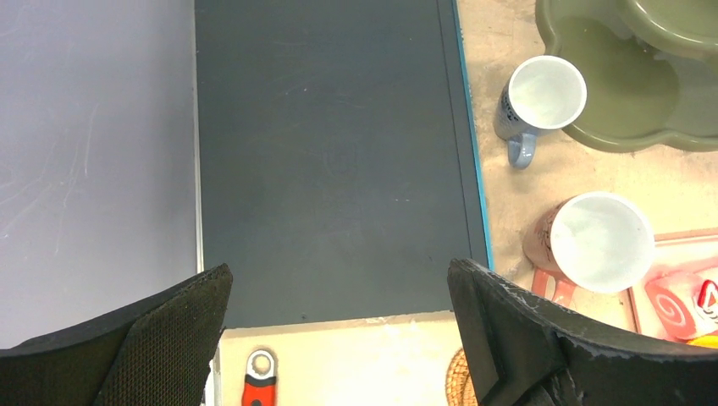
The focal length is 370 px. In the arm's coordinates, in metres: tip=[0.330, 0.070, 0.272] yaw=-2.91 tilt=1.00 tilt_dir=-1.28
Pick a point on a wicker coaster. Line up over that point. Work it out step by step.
Wicker coaster: at (460, 386)
Where the gripper would land: (372, 267)
Error right in the image ≈ 0.088 m
Error up in the image ≈ -0.122 m
Image right, in the arm's axes = (cos(yaw), sin(yaw)) = (cos(-2.91), sin(-2.91)) = (-0.973, -0.230)
Image up, in the arm's axes = (-sin(yaw), cos(yaw)) = (0.230, -0.973)
Move = error right × image right + error up × image up = 0.088 × (-0.973, -0.230) + (-0.122) × (0.230, -0.973) = (-0.114, 0.098) m
New position = tip + move = (0.330, 0.070) + (-0.114, 0.098) = (0.216, 0.168) m
Distance to move = √((-0.114)² + 0.098²) = 0.150 m
Lined up before the move (within 0.02 m)? 0.150 ≥ 0.02, so no
